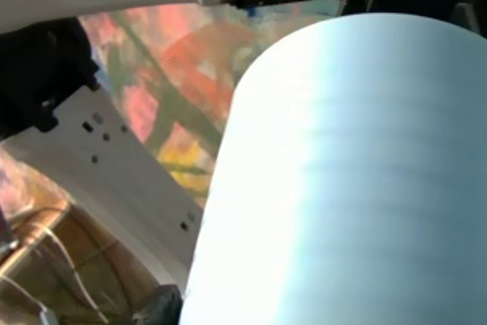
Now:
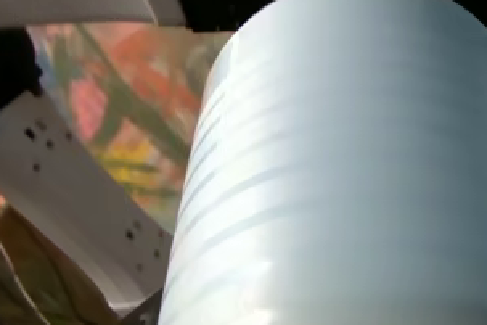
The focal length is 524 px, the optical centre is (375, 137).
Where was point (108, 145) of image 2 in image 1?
[160, 148]
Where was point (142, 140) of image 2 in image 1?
[191, 143]
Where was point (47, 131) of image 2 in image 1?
[103, 124]
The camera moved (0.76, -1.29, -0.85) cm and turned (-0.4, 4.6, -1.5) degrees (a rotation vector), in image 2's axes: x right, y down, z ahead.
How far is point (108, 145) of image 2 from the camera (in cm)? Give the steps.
Match in image 1: (160, 148)
Lens distortion: small
Corrected for the turn = (160, 148) rotated by (0.4, -4.6, 1.5) degrees = (109, 138)
Parallax in y = 138 - 145 = -7 px, too small to triangulate
Depth ≈ 121.5 cm
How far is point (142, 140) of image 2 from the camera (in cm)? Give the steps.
Match in image 1: (191, 143)
Lens distortion: small
Corrected for the turn = (191, 143) rotated by (0.4, -4.6, 1.5) degrees = (142, 134)
Parallax in y = 134 - 140 = -6 px, too small to triangulate
Depth ≈ 118.3 cm
